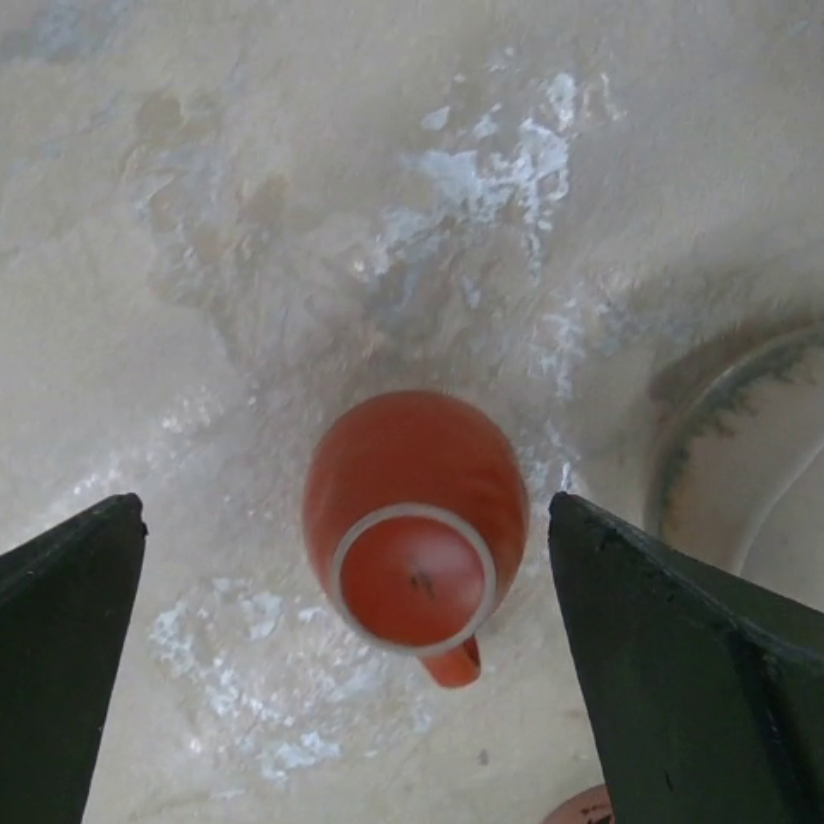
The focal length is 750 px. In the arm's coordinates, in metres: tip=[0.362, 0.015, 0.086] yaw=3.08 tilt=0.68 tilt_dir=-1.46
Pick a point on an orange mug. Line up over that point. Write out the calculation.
Orange mug: at (412, 490)
Going straight down, the gripper lands at: (352, 523)
Error right in the image ≈ 0.013 m
Error up in the image ≈ 0.008 m
Image right, in the arm's axes = (cos(yaw), sin(yaw)) = (cos(3.08), sin(3.08)) = (-0.998, 0.062)
Image up, in the arm's axes = (-sin(yaw), cos(yaw)) = (-0.062, -0.998)
Move = error right · image right + error up · image up = 0.013 · (-0.998, 0.062) + 0.008 · (-0.062, -0.998) = (-0.013, -0.007) m
Target = tip + move = (0.362, 0.015) + (-0.013, -0.007) = (0.349, 0.008) m
Distance to move = √((-0.013)² + (-0.007)²) = 0.015 m
Already lined up (within 0.02 m)? 0.015 < 0.02, so yes
